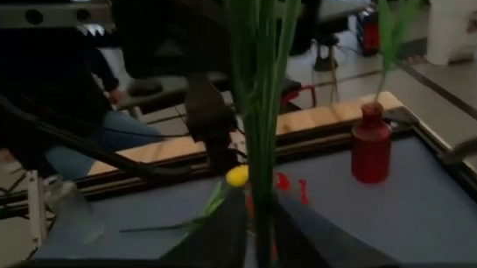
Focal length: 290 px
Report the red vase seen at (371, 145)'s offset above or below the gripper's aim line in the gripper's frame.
8.3cm down

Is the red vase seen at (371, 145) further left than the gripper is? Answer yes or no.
no

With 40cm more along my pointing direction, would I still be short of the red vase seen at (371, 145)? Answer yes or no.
no

